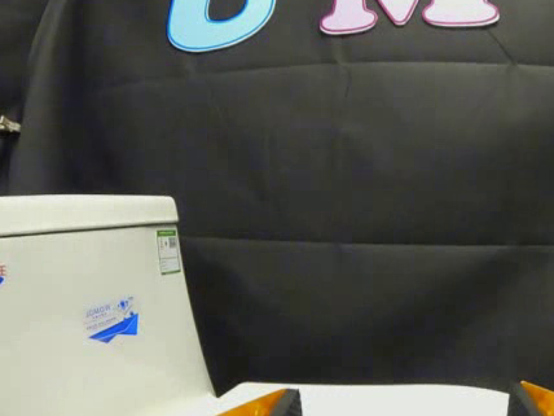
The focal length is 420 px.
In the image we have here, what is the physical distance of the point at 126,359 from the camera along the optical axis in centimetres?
45.2

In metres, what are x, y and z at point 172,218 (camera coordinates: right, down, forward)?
(-0.148, 0.016, 0.570)

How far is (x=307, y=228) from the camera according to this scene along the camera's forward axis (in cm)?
85.1

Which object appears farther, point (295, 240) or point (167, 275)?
point (295, 240)

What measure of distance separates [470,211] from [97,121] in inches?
38.44

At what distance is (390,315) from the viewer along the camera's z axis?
800 mm

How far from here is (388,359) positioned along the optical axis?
80.7 cm

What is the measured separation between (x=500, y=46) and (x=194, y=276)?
0.879 metres

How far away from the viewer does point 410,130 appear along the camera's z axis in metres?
0.762

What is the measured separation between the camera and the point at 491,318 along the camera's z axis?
725 mm

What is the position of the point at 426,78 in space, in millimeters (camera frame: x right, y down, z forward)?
(280, -295, 744)

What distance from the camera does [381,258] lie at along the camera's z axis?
799 mm

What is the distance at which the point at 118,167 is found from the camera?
1029 millimetres

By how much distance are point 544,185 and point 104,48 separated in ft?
3.937

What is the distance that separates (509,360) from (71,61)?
1494 millimetres

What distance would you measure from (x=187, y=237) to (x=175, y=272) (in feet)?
1.327

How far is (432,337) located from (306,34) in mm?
782

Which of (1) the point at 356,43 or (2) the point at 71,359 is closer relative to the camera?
(2) the point at 71,359

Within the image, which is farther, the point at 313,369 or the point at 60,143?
the point at 60,143

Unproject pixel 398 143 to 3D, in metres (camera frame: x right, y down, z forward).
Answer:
(0.230, -0.145, 0.773)

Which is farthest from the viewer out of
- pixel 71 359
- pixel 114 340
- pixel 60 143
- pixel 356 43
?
pixel 60 143

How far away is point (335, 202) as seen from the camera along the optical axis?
825mm

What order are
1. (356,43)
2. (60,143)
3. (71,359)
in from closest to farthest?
(71,359) → (356,43) → (60,143)
